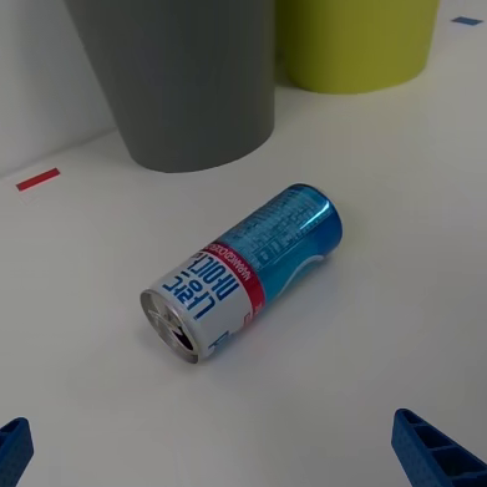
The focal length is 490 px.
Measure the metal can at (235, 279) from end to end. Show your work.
Real size ≈ 13.7 cm
Edges: (160, 336), (333, 206)
Size in the image = √((333 - 160)² + (336 - 206)²) = 216 px
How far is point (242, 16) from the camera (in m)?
0.383
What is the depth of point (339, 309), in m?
0.304
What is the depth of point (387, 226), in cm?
35.4
